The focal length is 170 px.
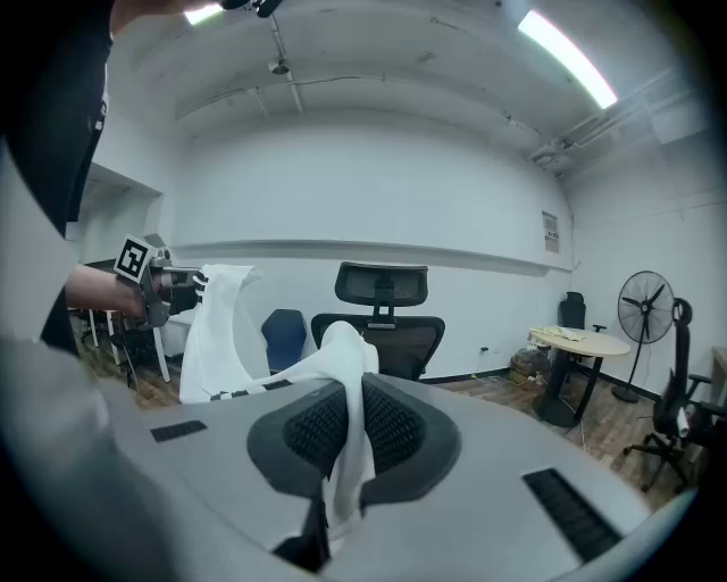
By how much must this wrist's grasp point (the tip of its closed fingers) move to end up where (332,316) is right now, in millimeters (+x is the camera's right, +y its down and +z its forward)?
(-108, 50, 525)

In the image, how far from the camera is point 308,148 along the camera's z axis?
1471 millimetres

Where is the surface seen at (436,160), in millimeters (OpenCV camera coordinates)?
(801, -1395, 1530)

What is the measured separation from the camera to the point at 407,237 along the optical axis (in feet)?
5.174

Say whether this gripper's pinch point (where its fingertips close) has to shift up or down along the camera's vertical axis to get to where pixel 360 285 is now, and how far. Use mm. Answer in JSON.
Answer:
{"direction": "up", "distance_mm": 65}

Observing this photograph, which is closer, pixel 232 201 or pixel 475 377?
pixel 232 201

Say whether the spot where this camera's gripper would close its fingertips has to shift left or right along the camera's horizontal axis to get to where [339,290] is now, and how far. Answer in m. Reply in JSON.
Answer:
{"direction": "left", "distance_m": 0.083}

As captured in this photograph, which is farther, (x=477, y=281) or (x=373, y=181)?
(x=477, y=281)

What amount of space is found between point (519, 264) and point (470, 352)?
4.280 ft

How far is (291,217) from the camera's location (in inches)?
59.98

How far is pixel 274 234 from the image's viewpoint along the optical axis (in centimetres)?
152.9

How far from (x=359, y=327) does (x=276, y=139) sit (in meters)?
2.215

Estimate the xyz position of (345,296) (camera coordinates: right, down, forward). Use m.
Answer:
(-0.064, 0.026, 0.639)

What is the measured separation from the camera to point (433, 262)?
1720 millimetres

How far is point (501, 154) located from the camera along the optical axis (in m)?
1.543

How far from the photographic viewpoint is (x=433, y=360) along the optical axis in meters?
1.801

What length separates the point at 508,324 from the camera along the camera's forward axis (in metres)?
1.808

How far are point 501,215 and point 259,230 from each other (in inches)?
104.95

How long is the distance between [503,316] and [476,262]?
2.670ft

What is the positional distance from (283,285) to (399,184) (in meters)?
1.546

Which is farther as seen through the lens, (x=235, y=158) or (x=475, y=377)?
(x=475, y=377)

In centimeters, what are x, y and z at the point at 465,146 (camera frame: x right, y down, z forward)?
(122.5, -171.8, 152.6)

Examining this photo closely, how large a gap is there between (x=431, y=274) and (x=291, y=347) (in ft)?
5.177

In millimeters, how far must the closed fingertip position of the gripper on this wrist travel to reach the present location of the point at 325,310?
1647

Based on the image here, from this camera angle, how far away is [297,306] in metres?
1.682
